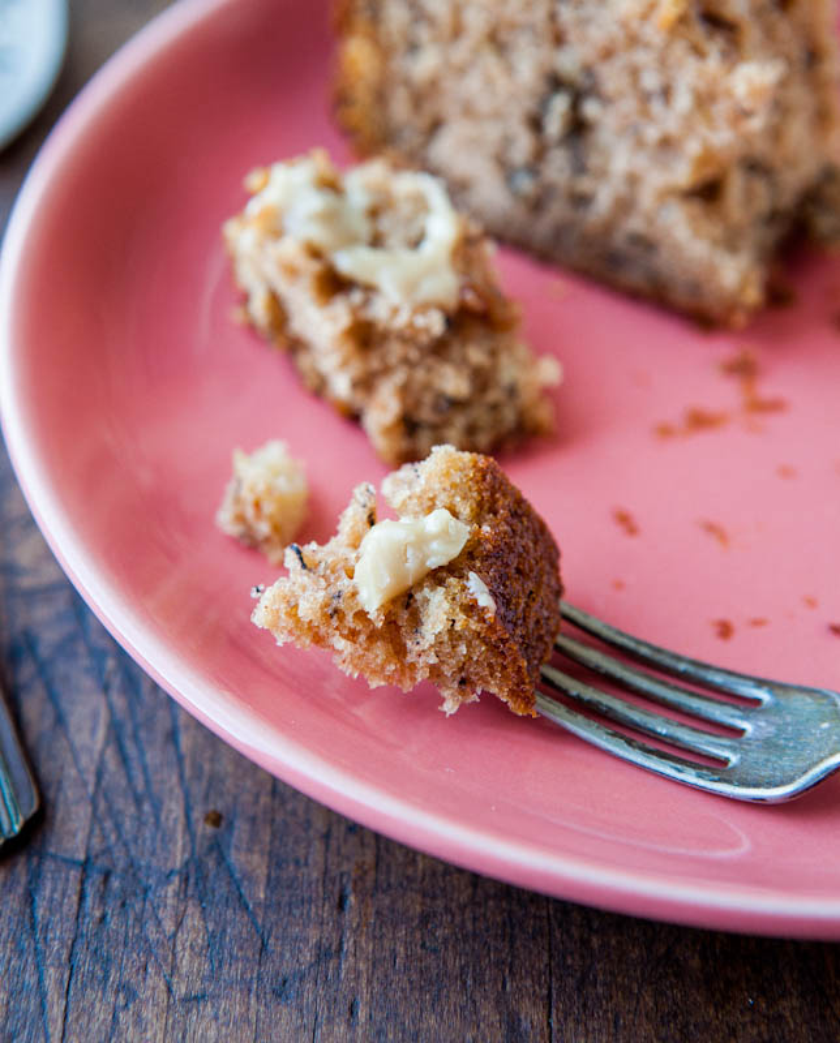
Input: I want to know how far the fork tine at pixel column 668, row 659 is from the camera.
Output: 20 cm
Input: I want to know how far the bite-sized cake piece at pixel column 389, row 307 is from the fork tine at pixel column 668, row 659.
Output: 6 cm
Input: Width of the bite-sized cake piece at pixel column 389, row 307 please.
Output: 3 cm
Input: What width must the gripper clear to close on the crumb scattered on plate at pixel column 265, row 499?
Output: 1 cm
